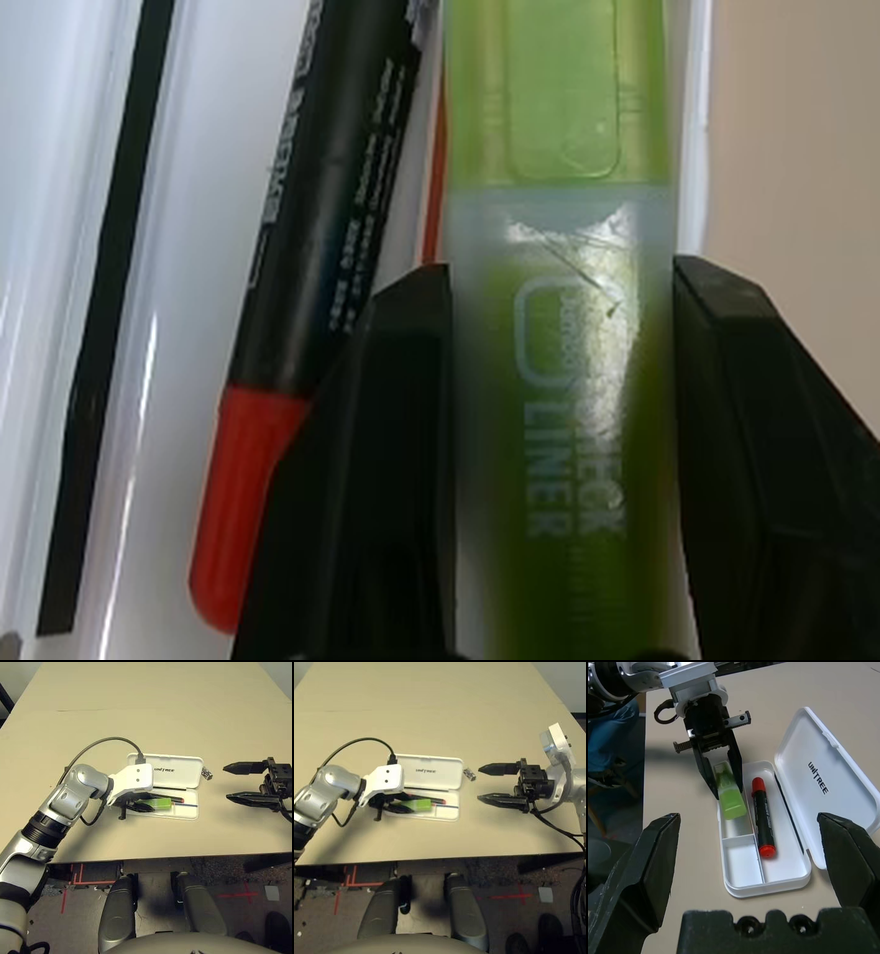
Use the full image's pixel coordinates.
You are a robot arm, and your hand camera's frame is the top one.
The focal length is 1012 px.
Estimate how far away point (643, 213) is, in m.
0.10
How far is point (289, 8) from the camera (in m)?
0.16
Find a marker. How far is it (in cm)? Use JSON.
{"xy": [318, 205], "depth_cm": 14.4}
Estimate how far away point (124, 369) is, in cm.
15.0
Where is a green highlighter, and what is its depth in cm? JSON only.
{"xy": [561, 280], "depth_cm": 10.4}
